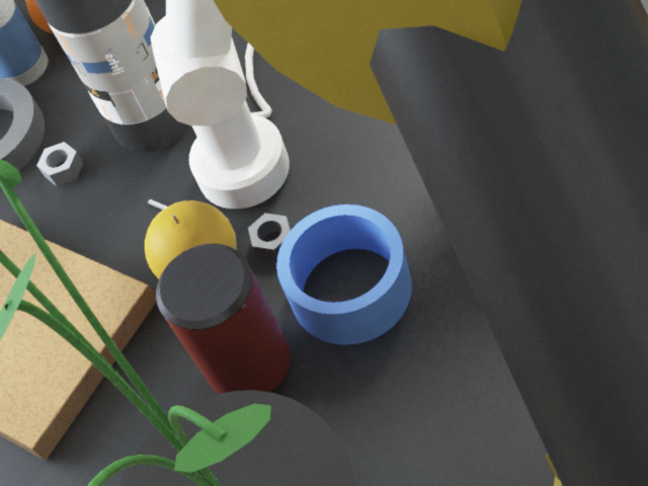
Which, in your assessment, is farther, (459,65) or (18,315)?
(18,315)

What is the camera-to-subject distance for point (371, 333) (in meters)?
0.759

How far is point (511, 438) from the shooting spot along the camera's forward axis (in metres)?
0.703

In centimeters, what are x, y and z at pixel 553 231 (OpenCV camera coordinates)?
(6.2, -0.3, 27.7)

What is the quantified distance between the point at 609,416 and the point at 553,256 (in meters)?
0.046

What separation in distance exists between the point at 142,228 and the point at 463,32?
622 millimetres

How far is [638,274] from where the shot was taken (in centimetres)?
27.1

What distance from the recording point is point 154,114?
0.879 m

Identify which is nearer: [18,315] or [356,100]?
[356,100]

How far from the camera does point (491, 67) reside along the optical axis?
278 mm

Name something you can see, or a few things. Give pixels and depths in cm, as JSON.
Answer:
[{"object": "can", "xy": [223, 319], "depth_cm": 66.1}, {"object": "nut", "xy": [63, 170], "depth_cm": 90.0}]

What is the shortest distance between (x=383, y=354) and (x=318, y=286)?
82mm

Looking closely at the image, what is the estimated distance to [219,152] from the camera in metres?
0.818

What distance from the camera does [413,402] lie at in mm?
732

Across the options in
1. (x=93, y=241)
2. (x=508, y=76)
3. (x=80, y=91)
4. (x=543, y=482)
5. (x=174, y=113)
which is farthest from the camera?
(x=80, y=91)

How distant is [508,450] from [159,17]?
55.6 cm

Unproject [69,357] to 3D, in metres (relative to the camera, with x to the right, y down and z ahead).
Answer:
(-0.195, 0.088, 0.783)

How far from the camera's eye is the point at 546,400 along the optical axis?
29.3 centimetres
